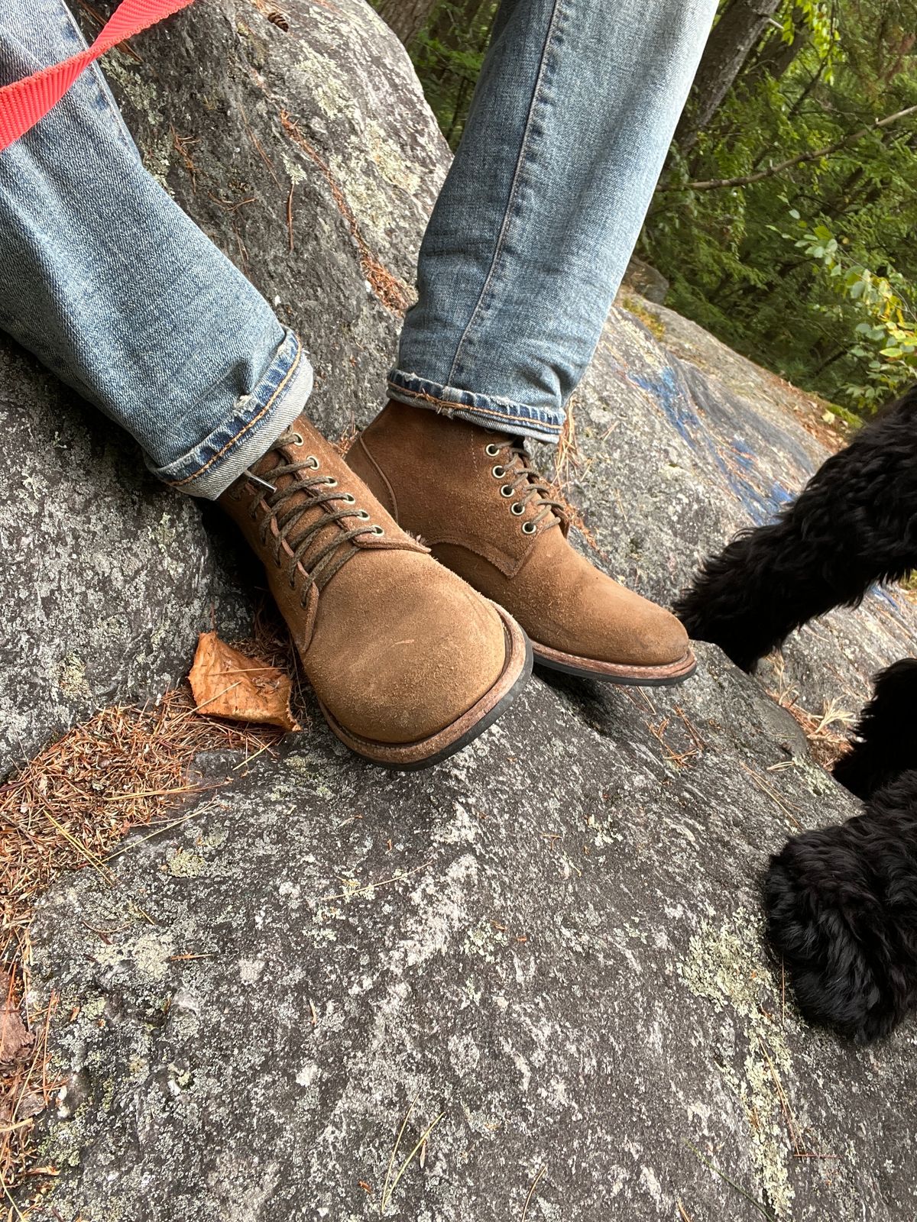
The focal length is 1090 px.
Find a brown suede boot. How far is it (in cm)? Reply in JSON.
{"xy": [373, 610], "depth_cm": 59.8}
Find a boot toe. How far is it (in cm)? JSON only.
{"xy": [413, 657], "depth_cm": 56.8}
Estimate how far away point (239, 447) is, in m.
0.579
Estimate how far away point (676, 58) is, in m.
0.651
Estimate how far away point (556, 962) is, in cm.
55.4
